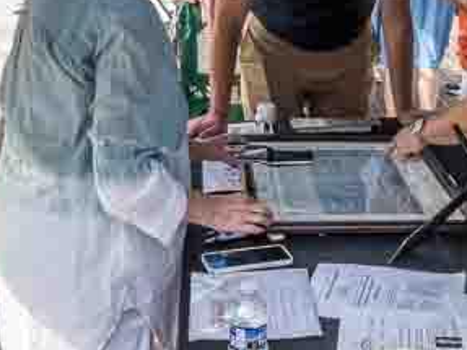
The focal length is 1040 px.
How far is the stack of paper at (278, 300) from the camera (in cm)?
180.7
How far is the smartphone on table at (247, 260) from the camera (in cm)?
199.6
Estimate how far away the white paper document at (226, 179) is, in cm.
251.8
